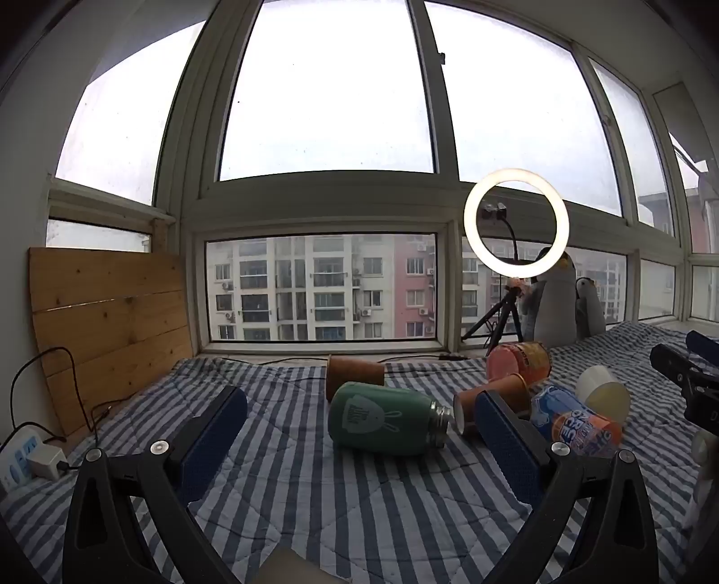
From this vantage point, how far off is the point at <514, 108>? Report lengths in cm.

65.5 cm

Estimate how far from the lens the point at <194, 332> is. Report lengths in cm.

65.0 cm

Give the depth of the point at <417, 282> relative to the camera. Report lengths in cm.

72.7 cm

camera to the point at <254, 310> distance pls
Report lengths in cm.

71.7 cm

